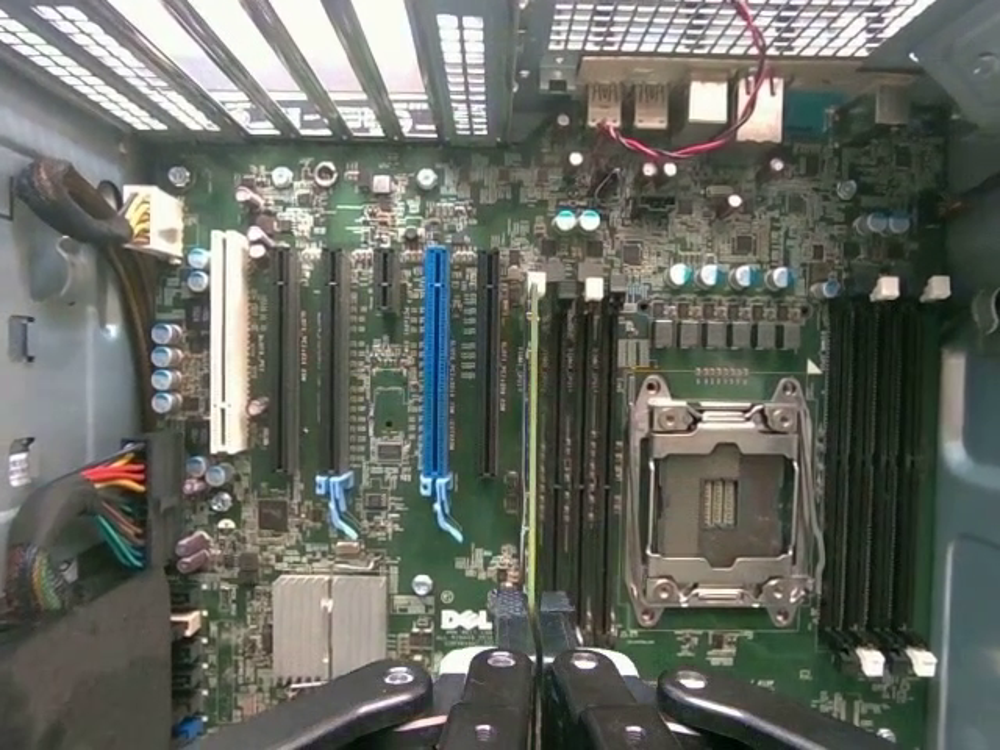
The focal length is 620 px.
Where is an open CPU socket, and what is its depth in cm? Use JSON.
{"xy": [721, 500], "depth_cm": 25.3}
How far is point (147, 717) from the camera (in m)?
0.215
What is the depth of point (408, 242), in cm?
25.1
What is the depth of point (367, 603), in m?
0.248
